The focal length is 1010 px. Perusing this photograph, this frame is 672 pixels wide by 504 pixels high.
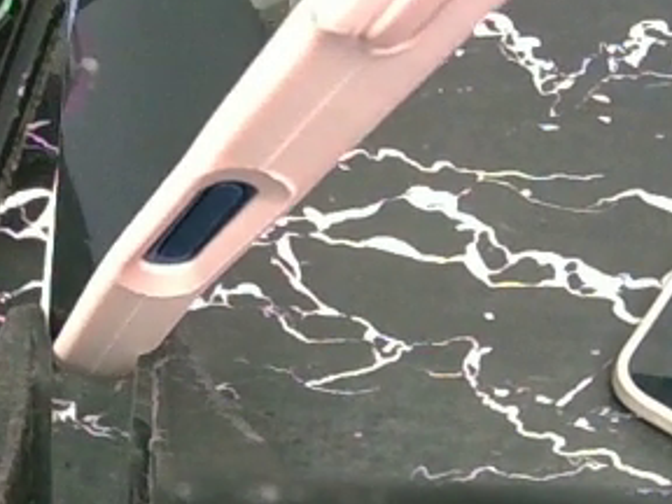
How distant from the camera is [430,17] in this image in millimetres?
67

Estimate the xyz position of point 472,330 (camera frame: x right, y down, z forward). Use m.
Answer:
(0.049, 0.029, 0.397)

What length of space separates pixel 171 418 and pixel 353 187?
13.40 inches

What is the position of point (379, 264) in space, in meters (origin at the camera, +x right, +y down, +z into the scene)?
(0.015, 0.005, 0.414)

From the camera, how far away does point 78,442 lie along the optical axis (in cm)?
37.0

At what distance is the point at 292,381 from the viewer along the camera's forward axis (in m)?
0.39

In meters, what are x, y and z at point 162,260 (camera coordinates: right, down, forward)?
(-0.017, 0.001, 0.099)

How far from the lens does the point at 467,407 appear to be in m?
0.38

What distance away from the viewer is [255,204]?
89 millimetres

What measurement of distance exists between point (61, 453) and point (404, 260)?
0.506 feet

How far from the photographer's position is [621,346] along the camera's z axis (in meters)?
0.40

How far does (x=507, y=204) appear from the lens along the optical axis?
0.43 metres

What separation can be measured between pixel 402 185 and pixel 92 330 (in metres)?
0.33

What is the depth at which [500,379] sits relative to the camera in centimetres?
38.7

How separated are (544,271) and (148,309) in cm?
31.9

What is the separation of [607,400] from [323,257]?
11.7 centimetres

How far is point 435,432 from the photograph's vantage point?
1.231ft
